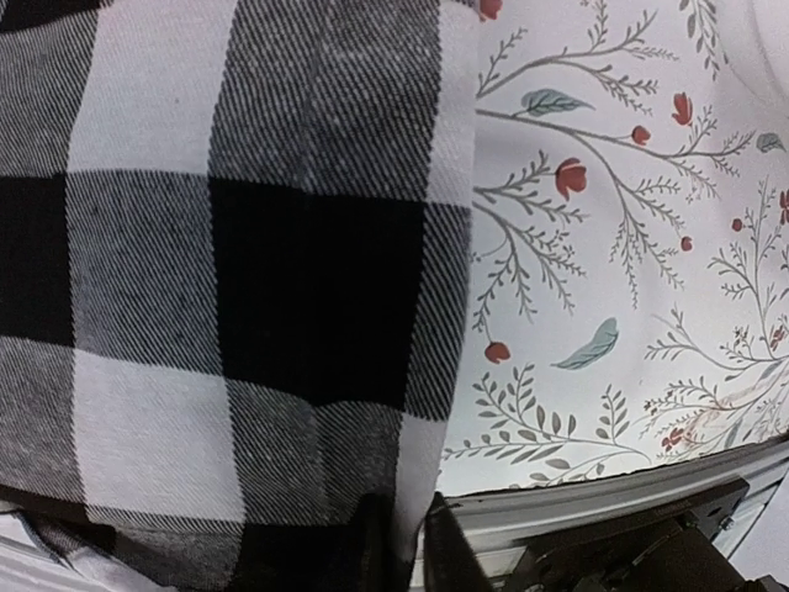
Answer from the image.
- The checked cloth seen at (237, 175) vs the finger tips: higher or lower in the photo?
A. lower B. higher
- B.
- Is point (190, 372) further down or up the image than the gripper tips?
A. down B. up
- B.
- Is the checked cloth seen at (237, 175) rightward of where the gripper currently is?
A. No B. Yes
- A.
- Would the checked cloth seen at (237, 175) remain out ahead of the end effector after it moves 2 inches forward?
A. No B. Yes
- A.
